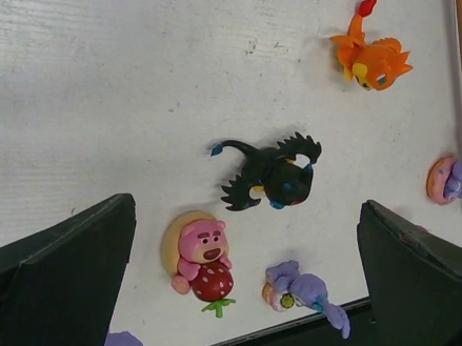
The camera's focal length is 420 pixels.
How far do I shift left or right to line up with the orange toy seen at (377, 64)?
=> 10.0cm to the right
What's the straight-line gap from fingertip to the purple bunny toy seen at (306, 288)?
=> 23.9cm
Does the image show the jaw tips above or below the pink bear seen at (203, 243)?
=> Above
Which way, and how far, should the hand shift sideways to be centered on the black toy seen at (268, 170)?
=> 1.1cm to the right
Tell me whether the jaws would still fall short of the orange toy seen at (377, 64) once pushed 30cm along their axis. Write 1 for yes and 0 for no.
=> 0
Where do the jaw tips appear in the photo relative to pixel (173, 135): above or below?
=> Below
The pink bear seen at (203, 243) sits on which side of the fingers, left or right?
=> Left
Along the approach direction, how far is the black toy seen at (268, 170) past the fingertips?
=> 11.9cm
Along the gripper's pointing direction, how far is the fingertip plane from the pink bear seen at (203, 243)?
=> 6.4cm
